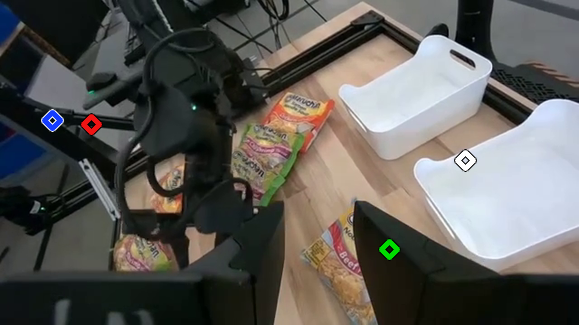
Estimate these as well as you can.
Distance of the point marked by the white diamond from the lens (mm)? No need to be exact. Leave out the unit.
366
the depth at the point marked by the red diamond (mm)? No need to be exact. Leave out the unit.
617
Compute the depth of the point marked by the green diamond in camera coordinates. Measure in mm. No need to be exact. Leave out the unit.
73
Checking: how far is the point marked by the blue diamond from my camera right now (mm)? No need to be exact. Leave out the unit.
565
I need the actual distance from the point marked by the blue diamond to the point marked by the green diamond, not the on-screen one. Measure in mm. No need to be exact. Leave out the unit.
708
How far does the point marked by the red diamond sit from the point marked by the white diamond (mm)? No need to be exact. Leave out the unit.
701
